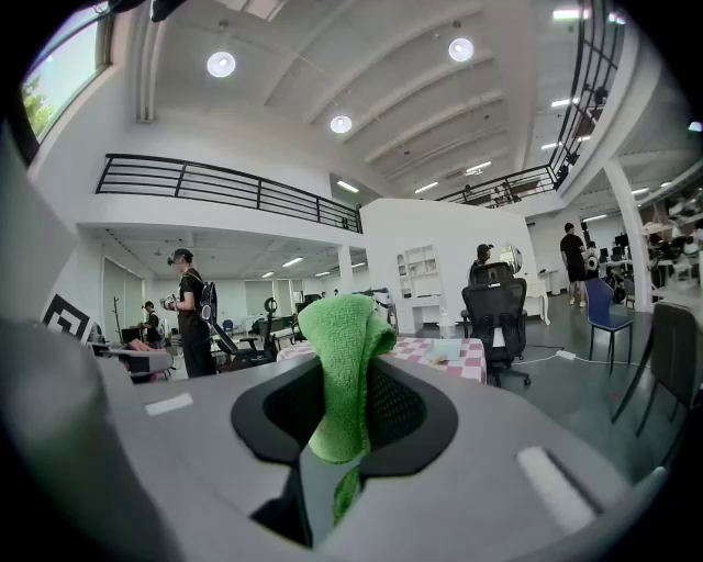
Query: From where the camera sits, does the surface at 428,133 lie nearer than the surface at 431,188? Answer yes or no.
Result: Yes
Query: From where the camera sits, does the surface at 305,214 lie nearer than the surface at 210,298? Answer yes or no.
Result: No
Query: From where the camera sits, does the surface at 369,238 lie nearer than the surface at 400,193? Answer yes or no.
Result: Yes
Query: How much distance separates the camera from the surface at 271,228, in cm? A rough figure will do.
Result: 294
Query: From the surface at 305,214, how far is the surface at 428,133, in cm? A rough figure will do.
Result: 529
